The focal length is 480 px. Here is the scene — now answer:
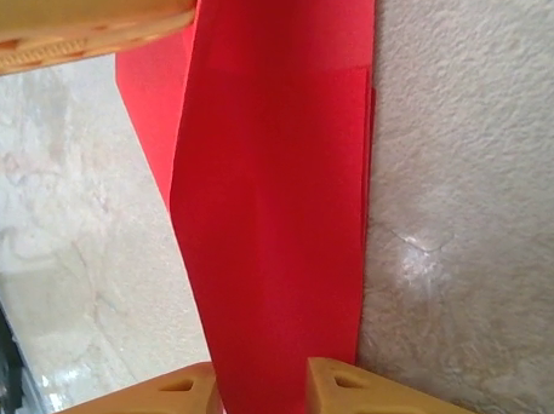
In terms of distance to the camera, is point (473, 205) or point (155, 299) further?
point (155, 299)

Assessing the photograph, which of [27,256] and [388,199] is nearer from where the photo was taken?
[388,199]

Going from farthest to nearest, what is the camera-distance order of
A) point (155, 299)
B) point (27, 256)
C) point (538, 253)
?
point (27, 256)
point (155, 299)
point (538, 253)

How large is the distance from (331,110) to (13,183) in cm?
26.8

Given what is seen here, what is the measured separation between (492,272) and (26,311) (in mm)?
320

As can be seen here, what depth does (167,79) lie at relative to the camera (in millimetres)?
125

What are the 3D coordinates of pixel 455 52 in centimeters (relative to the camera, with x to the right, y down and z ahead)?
(2.6, -2.2, 7.0)

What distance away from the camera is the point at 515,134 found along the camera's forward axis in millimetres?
65

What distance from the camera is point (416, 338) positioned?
0.266ft

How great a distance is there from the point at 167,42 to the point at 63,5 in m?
0.061

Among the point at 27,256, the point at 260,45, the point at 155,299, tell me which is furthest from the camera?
the point at 27,256

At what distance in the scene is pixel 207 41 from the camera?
87 mm

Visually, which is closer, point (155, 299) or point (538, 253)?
point (538, 253)

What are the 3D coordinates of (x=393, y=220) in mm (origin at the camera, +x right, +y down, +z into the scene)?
(20, 2, 81)

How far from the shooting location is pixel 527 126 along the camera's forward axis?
2.50 inches

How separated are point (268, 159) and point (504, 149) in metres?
0.041

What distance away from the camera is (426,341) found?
8.0 centimetres

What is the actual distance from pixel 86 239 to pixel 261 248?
13.3cm

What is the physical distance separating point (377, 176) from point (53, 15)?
0.055 metres

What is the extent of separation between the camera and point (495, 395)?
0.072 m

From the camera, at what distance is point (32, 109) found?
23.7 centimetres

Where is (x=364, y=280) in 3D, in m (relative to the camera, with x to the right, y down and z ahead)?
(0.016, 0.013, 0.088)

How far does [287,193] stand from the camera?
9.0cm
